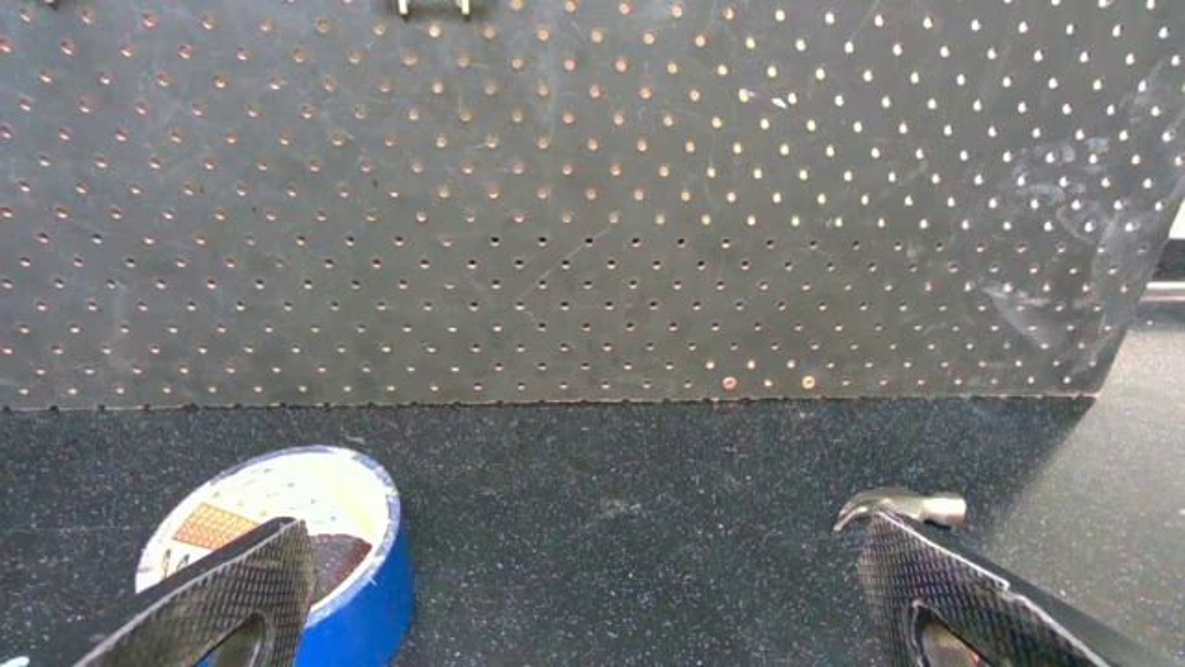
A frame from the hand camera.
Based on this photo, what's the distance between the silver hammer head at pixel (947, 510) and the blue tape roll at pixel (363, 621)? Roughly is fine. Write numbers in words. Twenty-seven centimetres
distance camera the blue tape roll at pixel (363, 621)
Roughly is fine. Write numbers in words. Twenty-one centimetres
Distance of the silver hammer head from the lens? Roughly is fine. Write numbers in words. Twenty-nine centimetres
